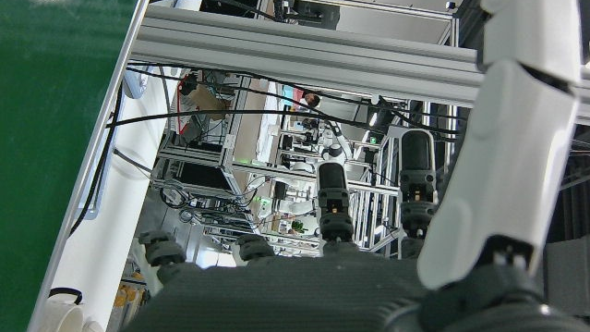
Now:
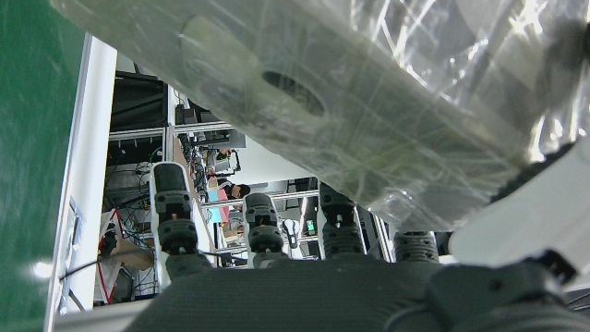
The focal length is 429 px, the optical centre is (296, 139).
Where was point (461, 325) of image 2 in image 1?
on the gripper
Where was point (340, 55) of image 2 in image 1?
out of view
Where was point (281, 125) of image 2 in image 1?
out of view
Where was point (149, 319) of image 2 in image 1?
on the gripper
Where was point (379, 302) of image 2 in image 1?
on the gripper
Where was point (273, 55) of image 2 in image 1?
out of view
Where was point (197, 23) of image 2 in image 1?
out of view
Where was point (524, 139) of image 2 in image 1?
out of view
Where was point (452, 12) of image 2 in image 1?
out of view
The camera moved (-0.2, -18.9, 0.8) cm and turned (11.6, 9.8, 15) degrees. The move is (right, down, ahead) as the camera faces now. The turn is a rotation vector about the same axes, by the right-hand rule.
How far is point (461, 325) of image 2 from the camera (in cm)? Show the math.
Same point in image 1: it moves with the camera, so can't triangulate
Estimated depth ≈ 8.2 cm
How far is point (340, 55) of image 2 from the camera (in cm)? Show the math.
Same point in image 1: out of view, so can't triangulate
Estimated depth ≈ 13.4 cm
